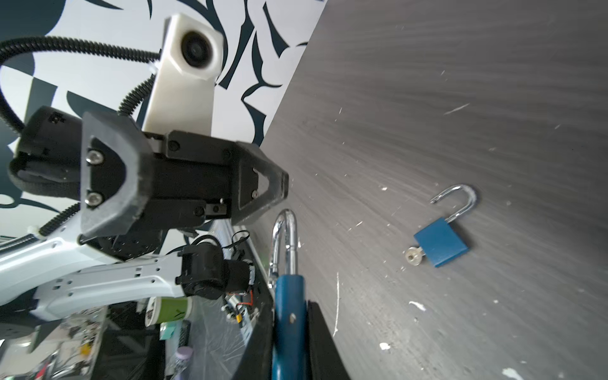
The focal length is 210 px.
I'm trying to figure out if the key located at x=412, y=256 or the held blue padlock located at x=289, y=296 is closer to the camera. Which?
A: the key B: the held blue padlock
B
From where this photo was taken, how far away is the open padlock located at x=441, y=246?
A: 47 cm B: 22 cm
B
Tell me the distance from the camera to the surface at x=386, y=166.
A: 55 cm B: 30 cm C: 103 cm
B
Depth-wise, how much farther is the surface at x=379, y=86 than the surface at x=508, y=62?
A: 17 cm B: 12 cm C: 25 cm
B
How far does the key located at x=412, y=256 sit from the held blue padlock located at x=289, y=296?
A: 21 cm B: 44 cm
A
The surface at x=82, y=85 further away than the surface at x=281, y=89?
A: Yes B: No
B
